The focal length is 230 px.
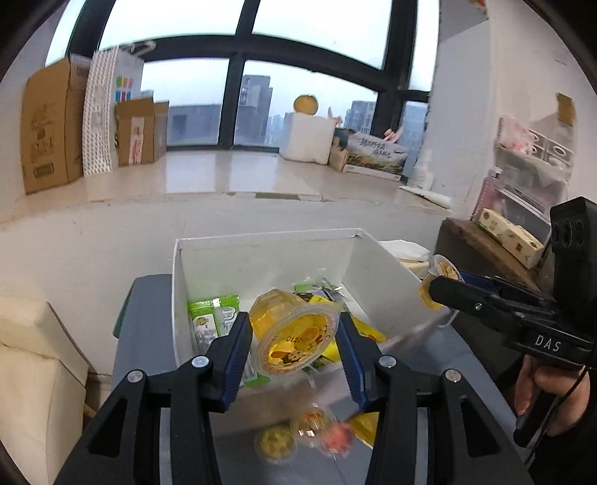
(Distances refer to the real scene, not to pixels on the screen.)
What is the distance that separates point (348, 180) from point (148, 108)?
0.645 metres

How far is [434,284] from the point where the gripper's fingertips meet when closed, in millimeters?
99

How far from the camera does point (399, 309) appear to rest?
0.991 ft

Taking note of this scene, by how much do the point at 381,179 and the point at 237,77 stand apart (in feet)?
2.295

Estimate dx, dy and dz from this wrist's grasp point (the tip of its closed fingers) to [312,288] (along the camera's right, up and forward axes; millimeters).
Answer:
(30, -15, 247)

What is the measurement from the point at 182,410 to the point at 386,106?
1225 millimetres

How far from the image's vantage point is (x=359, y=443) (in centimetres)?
18.9

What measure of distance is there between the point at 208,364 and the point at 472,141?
0.906 metres

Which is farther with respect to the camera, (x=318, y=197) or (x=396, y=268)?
(x=318, y=197)

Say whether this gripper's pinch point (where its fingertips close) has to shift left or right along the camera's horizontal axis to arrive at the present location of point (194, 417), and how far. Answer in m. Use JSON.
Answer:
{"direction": "left", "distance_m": 0.028}

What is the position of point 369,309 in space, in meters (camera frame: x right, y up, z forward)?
(0.126, -0.087, 0.365)

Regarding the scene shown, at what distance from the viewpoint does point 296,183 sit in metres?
0.513

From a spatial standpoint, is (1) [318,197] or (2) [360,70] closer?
(1) [318,197]

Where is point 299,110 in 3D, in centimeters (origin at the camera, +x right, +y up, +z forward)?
(1.7, 53.0, 70.4)

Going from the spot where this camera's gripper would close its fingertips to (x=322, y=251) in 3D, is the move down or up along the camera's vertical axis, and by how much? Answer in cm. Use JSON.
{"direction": "up", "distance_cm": 4.6}

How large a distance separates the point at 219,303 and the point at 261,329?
0.240 metres

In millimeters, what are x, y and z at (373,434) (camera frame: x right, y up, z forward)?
(89, -198, 190)

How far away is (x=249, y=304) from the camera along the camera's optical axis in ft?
1.141

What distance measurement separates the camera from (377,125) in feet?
3.054

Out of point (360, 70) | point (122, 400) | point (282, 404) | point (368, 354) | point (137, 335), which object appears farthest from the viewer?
point (360, 70)

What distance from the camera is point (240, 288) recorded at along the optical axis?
338mm

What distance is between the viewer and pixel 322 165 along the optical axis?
2.620 feet

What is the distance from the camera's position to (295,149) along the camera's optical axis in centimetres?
74.1

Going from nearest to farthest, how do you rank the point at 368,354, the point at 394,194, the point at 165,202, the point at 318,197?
the point at 368,354, the point at 165,202, the point at 318,197, the point at 394,194

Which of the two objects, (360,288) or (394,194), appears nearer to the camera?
(360,288)

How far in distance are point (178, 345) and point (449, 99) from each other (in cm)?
103.1

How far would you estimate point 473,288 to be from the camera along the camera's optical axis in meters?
0.116
